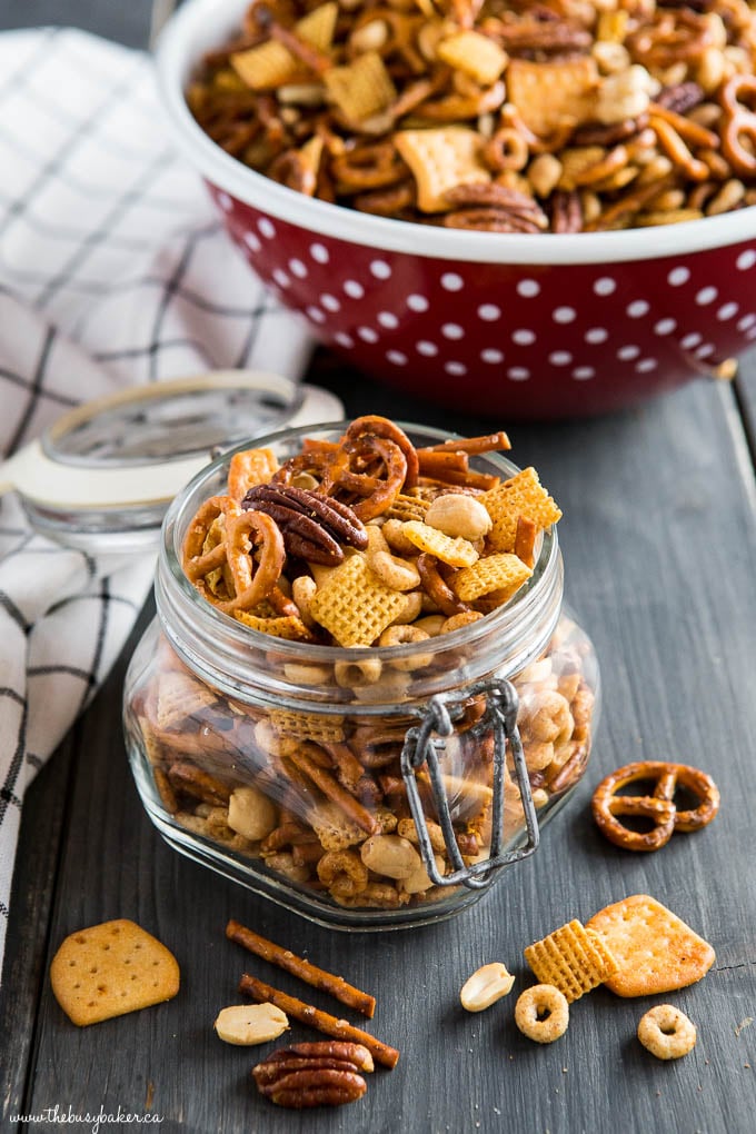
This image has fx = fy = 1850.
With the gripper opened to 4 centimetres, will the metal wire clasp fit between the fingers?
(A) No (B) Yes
B
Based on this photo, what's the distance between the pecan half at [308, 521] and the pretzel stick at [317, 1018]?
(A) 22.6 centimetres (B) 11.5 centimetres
B
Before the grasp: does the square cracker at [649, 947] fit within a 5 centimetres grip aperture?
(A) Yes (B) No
A
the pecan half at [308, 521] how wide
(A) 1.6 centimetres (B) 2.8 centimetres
A
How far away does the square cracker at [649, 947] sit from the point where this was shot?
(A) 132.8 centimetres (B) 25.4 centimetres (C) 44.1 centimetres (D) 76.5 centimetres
C
